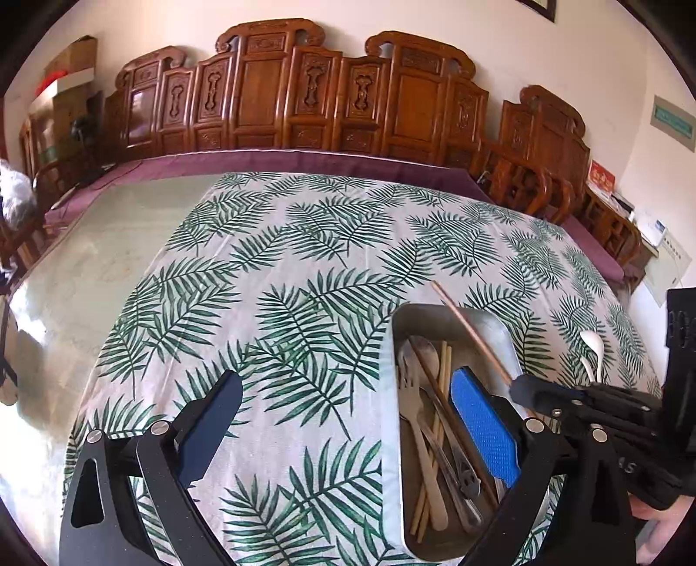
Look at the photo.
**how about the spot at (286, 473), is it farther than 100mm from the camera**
yep

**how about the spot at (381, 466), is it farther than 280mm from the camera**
nope

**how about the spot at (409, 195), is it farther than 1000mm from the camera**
nope

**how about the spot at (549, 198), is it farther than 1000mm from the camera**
nope

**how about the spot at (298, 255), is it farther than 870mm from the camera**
nope

